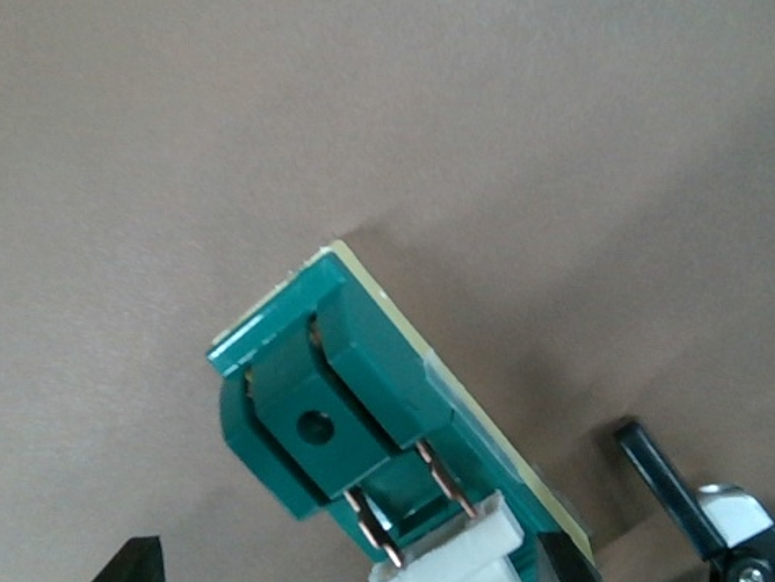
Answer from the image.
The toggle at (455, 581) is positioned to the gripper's right.
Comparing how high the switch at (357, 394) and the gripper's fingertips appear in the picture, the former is higher.
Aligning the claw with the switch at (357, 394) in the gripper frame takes 0.003 m right and 0.044 m up.
